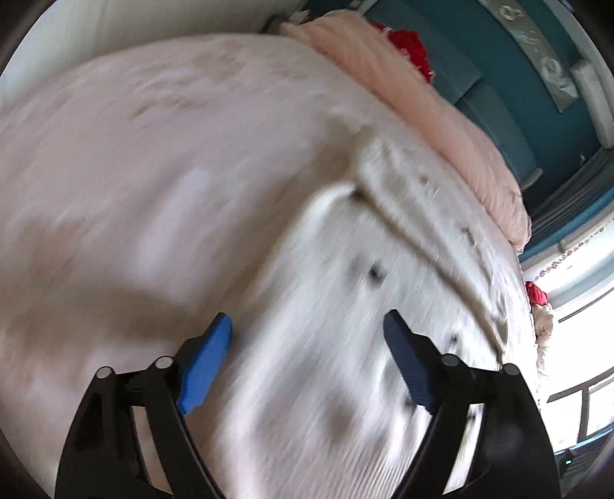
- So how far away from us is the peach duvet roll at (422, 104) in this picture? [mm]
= 738
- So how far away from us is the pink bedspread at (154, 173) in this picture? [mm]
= 138
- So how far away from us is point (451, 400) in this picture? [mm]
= 51
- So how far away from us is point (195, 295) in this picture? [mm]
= 125
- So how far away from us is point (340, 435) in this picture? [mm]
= 135
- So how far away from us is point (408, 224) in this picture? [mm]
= 308
